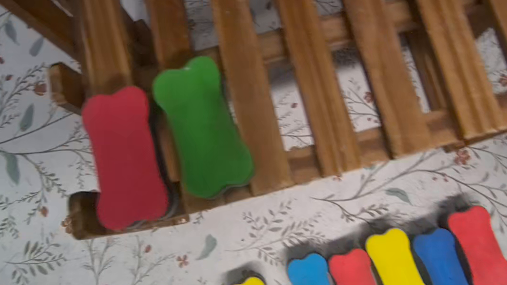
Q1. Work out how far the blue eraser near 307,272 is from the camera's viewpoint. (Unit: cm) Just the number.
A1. 30

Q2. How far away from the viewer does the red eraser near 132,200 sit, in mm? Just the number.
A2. 166

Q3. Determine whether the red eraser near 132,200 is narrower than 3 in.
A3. yes

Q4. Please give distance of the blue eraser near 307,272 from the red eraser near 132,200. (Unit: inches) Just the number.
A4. 8

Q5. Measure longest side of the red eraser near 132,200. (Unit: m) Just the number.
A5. 0.07

